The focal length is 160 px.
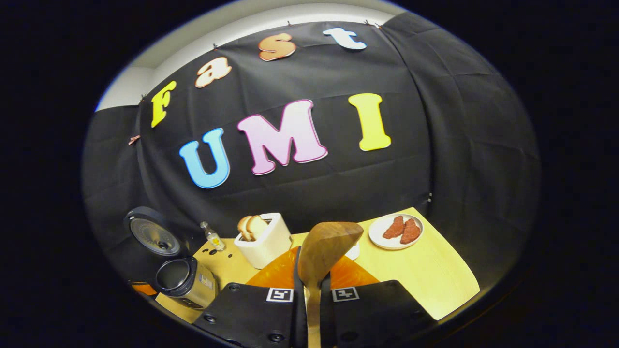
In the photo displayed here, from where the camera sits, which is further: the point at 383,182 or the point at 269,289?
the point at 383,182

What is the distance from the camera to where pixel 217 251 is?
614 millimetres

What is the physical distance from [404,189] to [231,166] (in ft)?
2.91

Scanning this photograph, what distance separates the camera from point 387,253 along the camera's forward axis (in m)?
0.39

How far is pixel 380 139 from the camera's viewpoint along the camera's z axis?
26.06 inches

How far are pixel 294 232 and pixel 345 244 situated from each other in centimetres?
75.4

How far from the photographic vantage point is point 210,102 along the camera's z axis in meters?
0.59

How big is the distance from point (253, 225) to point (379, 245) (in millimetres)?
413

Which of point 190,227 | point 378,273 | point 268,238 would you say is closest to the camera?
point 378,273

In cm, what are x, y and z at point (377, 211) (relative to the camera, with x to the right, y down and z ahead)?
(35.0, 20.1, 74.5)

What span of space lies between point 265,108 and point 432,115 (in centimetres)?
85.7

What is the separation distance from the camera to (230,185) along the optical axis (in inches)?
27.41

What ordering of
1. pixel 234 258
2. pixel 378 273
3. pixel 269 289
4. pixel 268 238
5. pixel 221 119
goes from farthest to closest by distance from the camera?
pixel 221 119 → pixel 234 258 → pixel 268 238 → pixel 378 273 → pixel 269 289

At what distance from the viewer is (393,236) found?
0.45 m

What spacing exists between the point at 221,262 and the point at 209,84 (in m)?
1.03

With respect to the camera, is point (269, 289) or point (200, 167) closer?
point (269, 289)

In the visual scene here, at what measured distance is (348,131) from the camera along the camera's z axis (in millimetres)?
651

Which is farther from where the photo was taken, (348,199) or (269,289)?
(348,199)

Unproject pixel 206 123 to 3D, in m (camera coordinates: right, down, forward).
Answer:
(-0.533, -0.317, 0.614)

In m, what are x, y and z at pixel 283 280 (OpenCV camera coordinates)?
(-0.017, 0.074, 0.078)

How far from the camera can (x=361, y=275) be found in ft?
0.26

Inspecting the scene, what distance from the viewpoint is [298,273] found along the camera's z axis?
0.09m

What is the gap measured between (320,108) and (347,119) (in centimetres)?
13.3
